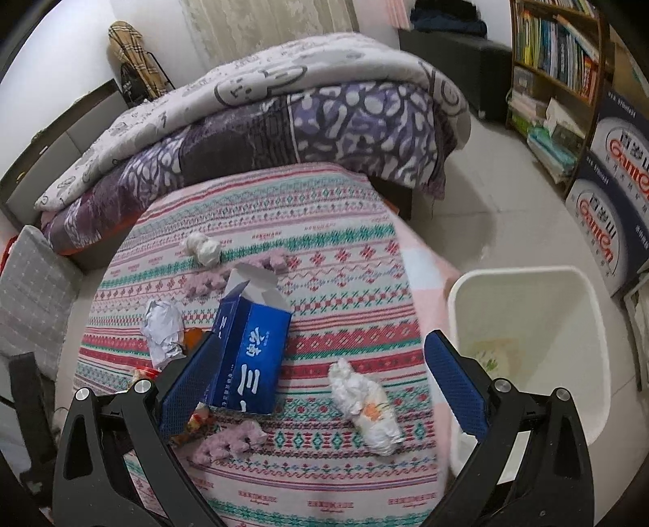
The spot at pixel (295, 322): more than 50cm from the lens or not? no
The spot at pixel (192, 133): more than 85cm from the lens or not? no
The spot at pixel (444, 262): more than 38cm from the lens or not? no
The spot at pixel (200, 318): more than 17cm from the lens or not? yes
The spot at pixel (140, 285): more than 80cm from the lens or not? no
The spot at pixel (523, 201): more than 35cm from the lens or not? yes
